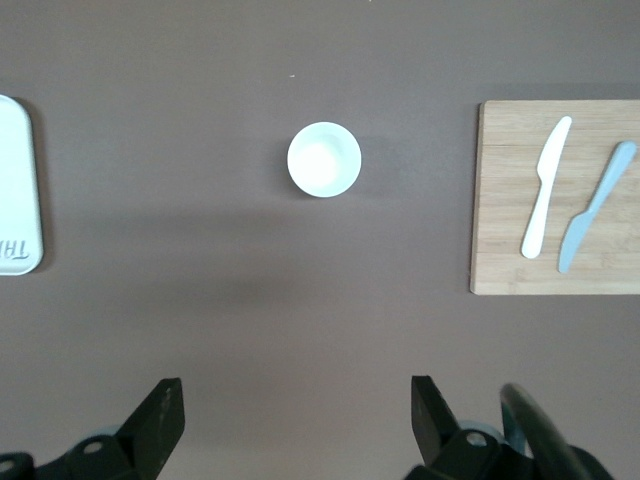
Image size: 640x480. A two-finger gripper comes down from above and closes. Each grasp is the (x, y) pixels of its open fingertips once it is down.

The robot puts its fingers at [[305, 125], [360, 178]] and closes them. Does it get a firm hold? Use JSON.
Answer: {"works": true}

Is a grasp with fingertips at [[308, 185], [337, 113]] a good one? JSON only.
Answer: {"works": false, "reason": "finger_hits_object"}

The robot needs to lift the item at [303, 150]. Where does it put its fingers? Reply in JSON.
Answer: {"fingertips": [[307, 123], [320, 200]]}

